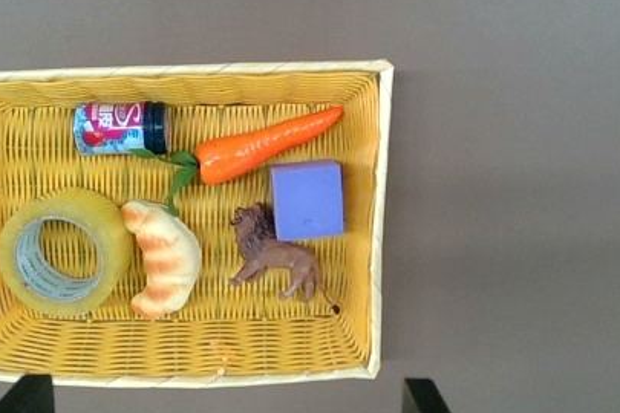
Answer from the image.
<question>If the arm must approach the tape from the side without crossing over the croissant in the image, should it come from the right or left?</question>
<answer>left</answer>
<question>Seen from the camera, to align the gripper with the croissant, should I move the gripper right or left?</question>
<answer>left</answer>
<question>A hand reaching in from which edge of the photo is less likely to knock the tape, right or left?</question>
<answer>right</answer>
